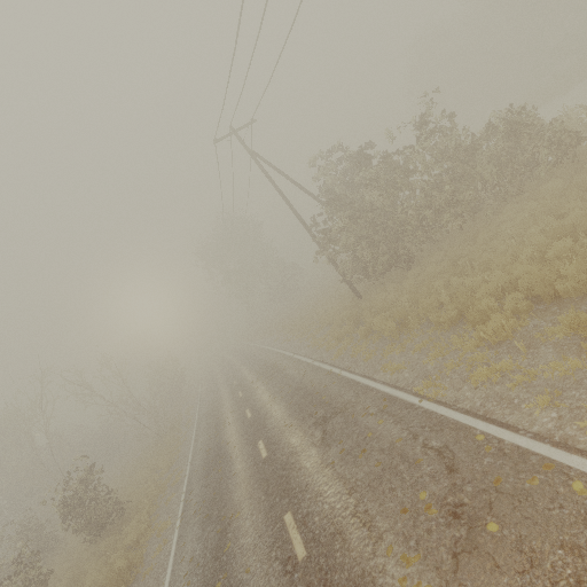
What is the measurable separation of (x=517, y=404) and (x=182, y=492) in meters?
13.2

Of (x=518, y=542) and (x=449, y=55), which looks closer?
(x=518, y=542)

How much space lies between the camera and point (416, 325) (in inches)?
475

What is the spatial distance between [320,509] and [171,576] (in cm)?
534

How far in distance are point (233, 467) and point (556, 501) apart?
1033 cm

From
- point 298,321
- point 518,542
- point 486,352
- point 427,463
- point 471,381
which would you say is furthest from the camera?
point 298,321

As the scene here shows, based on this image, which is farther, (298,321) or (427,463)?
(298,321)

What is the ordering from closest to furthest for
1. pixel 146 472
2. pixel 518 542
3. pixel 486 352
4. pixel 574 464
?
1. pixel 518 542
2. pixel 574 464
3. pixel 486 352
4. pixel 146 472

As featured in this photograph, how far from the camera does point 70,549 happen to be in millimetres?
19413

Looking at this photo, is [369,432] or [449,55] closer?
[369,432]

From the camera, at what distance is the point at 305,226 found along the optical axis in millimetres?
20470

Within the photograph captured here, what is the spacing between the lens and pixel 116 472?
114 feet

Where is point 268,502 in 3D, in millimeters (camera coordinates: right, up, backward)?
(-585, -4934, -8985)

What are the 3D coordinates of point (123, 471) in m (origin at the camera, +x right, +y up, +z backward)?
(-13.22, -13.75, -29.13)

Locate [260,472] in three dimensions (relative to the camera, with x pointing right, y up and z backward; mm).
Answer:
(-928, -5063, -10709)

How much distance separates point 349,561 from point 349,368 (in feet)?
24.8

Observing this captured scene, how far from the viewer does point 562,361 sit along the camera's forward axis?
20.9ft

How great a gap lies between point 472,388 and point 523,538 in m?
3.43

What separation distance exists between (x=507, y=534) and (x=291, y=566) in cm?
380

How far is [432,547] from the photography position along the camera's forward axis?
5.00 m

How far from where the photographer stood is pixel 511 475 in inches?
201
